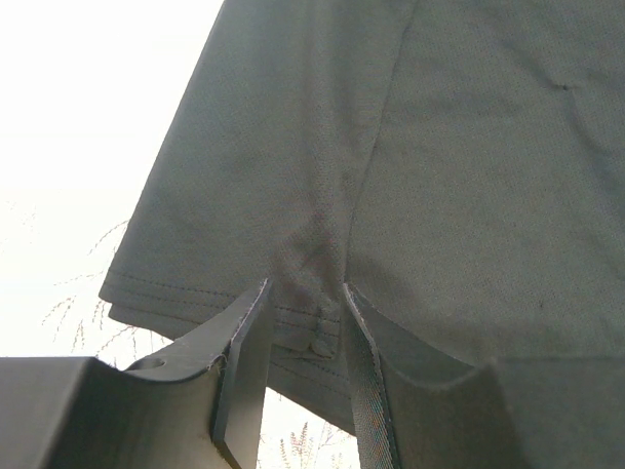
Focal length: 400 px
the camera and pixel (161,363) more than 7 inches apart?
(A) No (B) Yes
A
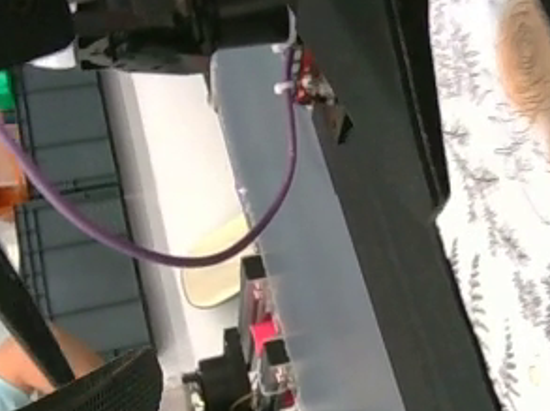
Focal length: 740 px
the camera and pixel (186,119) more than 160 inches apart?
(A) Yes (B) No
B
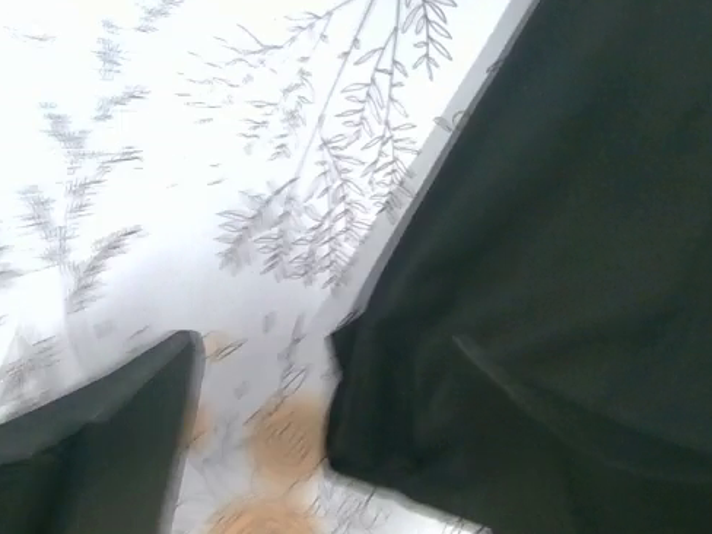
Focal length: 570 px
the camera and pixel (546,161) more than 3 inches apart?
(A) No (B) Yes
B
